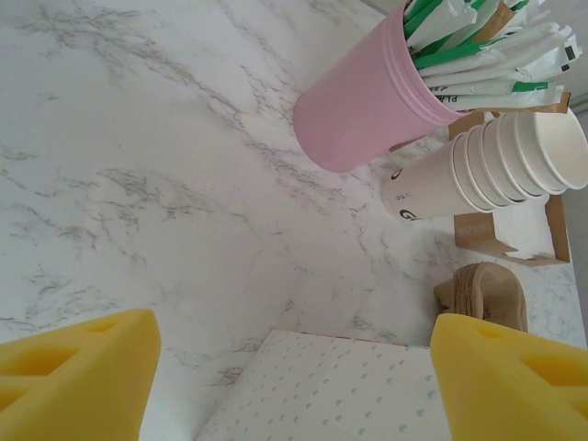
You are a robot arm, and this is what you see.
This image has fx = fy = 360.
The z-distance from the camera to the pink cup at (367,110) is 0.318 m.
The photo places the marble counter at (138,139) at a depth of 0.305 m.
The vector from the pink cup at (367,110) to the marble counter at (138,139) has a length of 0.201 m.
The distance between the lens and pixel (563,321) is 0.626 m.
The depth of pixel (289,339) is 0.290 m.
